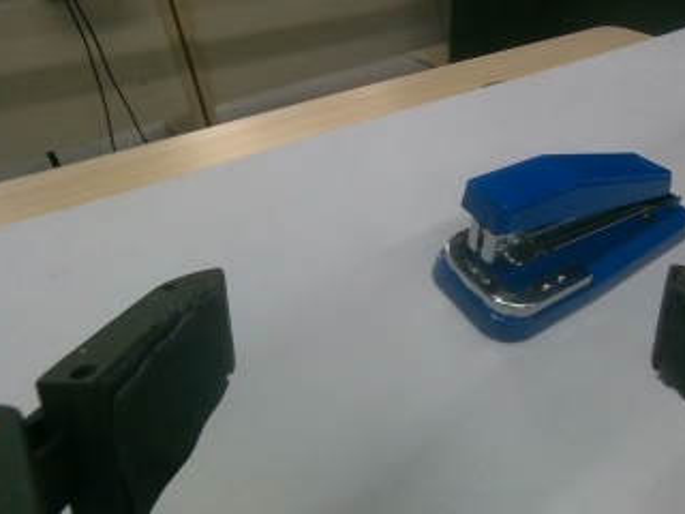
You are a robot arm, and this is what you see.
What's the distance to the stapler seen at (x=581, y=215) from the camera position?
Maybe 193 millimeters.

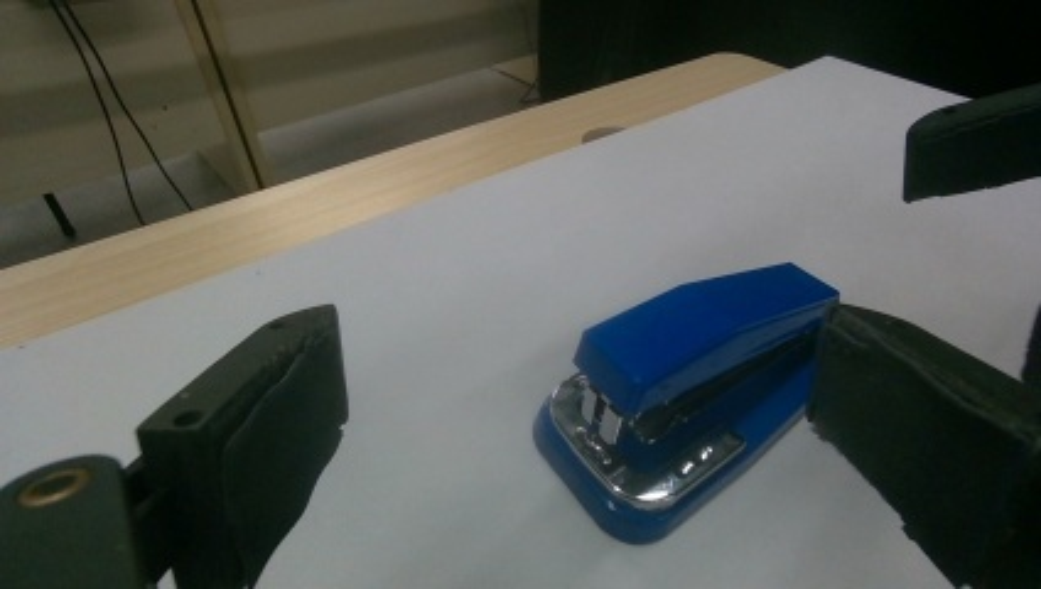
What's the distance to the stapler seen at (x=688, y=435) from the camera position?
Maybe 167 millimeters.

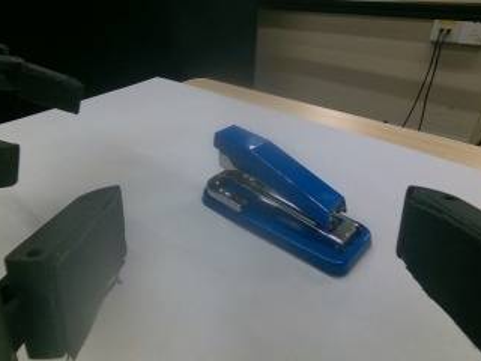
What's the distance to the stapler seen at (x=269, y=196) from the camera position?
Maybe 243 millimeters.

